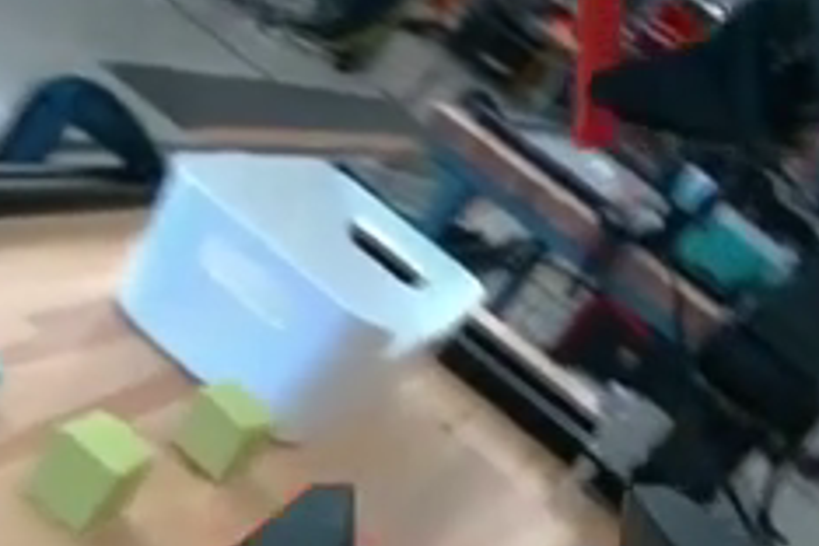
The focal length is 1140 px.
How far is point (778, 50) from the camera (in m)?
0.493
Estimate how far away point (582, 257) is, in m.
1.739
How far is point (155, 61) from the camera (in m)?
4.367
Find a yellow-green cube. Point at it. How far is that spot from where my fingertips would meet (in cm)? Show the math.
Where the fingertips would meet: at (508, 545), depth ≈ 11.0 cm
Yellow-green cube: at (89, 477), depth ≈ 39.6 cm
Forward = object depth − fingertip depth = 39.6 − 11.0 = 28.6 cm
Right of the fingertips ≈ -12.0 cm
Down from the fingertips ≈ 2.7 cm
Distance = √(forward² + right² + down²) = √(28.6² + (-12.0)² + 2.7²) = 31.1 cm
